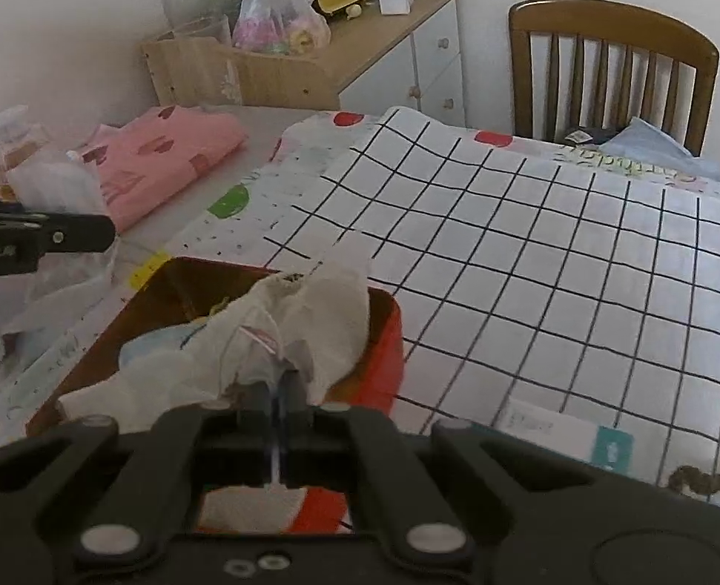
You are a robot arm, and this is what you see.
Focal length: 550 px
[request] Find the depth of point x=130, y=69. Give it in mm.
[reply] 786mm.
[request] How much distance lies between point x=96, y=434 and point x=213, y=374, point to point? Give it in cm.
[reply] 19.2cm.
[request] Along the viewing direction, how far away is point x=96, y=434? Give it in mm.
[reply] 80mm.
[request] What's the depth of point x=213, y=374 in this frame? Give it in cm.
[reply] 26.9cm.
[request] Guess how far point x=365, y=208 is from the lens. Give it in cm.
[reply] 51.7cm.
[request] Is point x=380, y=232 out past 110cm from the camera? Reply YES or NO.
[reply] NO.
